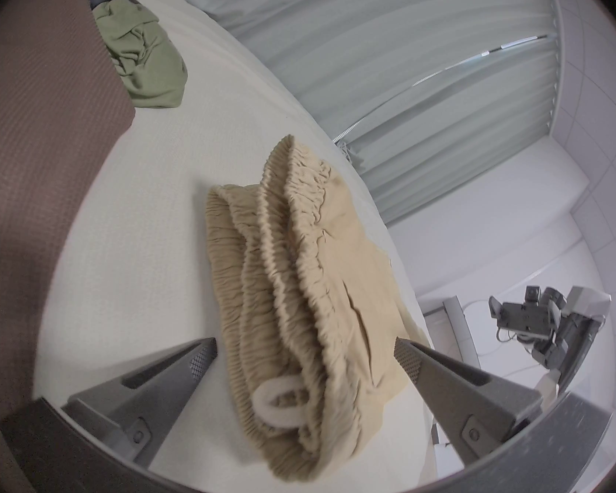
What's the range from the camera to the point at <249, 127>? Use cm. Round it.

Roughly 21 centimetres from the viewpoint.

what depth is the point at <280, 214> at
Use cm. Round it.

8 centimetres.

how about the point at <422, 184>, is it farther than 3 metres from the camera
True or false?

false

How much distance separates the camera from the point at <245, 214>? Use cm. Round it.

Roughly 9 centimetres from the viewpoint.

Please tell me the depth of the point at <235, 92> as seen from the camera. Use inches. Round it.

About 9 inches.

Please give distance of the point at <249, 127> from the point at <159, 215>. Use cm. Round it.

Around 18 centimetres, point to point.

